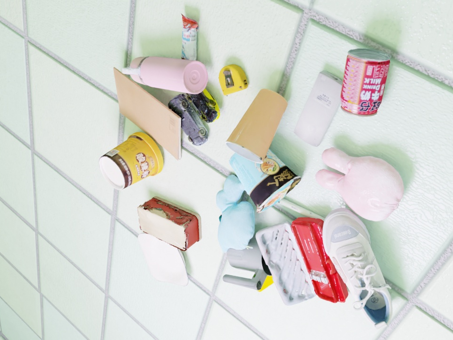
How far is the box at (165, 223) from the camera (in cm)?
112.0
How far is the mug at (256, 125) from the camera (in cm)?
79.6
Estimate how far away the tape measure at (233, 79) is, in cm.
85.3
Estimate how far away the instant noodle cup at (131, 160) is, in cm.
106.3
